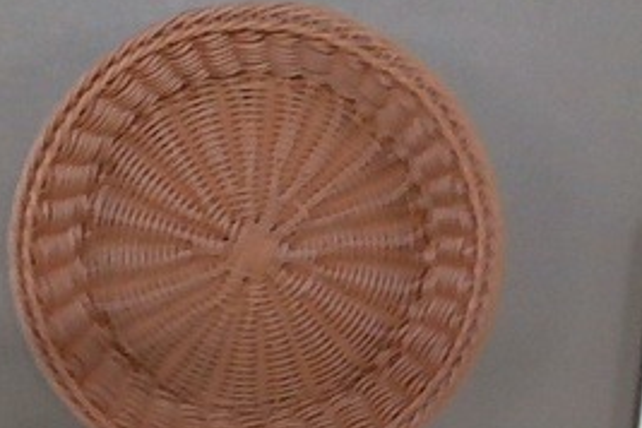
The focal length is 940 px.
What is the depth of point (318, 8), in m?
0.53
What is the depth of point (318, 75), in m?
0.57
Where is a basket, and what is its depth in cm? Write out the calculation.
Pixel: (256, 215)
Edge pixels: (13, 245), (498, 245)
Apparent size = 498 - 13 = 485 px
Physical size ≈ 29.0 cm
Depth = focal length × physical size / apparent size = 940 × 29.0 / 485 = 56.2 cm
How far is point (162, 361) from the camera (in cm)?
61.4
